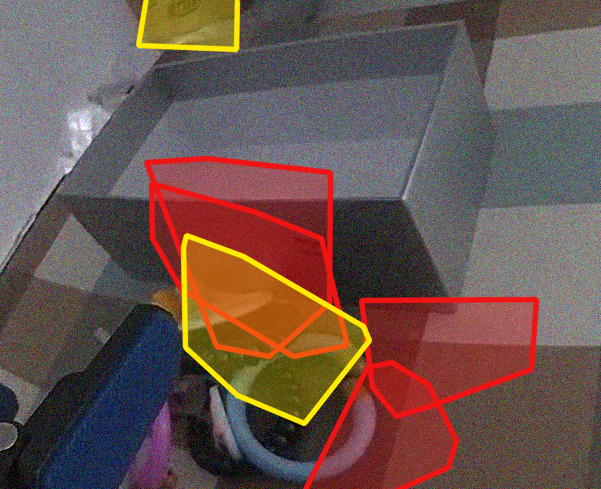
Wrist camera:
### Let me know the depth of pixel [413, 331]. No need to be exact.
As far as I can tell, pixel [413, 331] is 21 centimeters from the camera.

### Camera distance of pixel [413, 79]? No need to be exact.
Pixel [413, 79] appears at a camera distance of 24 centimeters.

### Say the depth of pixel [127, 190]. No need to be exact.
Seen from the camera, pixel [127, 190] lies at a depth of 30 centimeters.

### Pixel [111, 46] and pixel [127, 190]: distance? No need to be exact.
The distance separating pixel [111, 46] and pixel [127, 190] is roughly 108 centimeters.

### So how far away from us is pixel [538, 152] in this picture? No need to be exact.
The estimated depth of pixel [538, 152] from the camera is 23 centimeters.

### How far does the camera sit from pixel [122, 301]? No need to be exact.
The distance between the camera and pixel [122, 301] comes out to 29 centimeters.

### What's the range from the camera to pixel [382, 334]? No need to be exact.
In this image, the depth of pixel [382, 334] is roughly 22 centimeters.

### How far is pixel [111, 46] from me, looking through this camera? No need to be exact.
Pixel [111, 46] has a depth from the camera of 124 centimeters.

